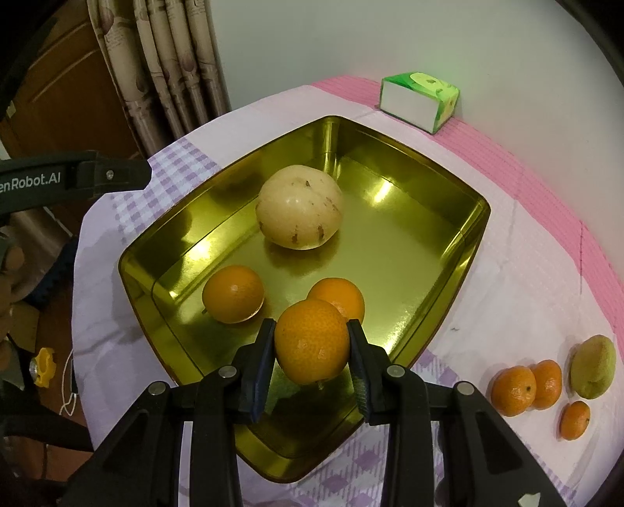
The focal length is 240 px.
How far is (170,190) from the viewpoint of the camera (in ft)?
0.863

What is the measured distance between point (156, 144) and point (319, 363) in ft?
3.875

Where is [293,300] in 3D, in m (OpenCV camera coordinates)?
(-0.014, 0.030, 0.193)

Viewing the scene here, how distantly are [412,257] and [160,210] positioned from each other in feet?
0.933

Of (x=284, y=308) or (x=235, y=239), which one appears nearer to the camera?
(x=284, y=308)

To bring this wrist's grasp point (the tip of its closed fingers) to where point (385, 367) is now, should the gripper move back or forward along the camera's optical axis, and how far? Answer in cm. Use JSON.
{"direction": "back", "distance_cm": 5.0}

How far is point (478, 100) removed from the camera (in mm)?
285

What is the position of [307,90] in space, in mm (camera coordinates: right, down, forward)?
(-4, -351, 396)

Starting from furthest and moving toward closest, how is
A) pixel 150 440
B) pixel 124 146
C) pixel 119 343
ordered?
pixel 124 146, pixel 119 343, pixel 150 440

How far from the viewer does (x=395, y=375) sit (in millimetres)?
72

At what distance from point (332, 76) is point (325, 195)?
0.533 m

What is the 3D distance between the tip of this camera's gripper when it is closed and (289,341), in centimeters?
3.4

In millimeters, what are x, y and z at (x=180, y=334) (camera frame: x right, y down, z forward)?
(-110, 60, 178)

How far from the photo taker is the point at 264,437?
0.139 m

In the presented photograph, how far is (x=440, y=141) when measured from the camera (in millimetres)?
312

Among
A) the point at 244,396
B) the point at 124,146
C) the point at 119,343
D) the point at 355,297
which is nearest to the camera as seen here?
the point at 244,396

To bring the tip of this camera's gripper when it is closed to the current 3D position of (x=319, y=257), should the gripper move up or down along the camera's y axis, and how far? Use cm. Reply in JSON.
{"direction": "up", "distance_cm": 4.2}

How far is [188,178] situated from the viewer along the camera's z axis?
0.270 m

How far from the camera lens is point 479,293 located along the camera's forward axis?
0.626 feet

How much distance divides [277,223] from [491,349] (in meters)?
0.217

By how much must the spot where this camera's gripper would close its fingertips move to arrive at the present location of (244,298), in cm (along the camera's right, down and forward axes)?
(-4.5, -1.3, 2.8)

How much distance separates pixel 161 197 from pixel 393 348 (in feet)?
1.012

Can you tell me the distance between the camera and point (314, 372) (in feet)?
0.304

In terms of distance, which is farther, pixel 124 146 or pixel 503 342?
pixel 124 146

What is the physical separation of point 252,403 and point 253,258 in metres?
0.157

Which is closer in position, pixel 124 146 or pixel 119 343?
pixel 119 343

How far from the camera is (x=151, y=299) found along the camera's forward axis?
183mm
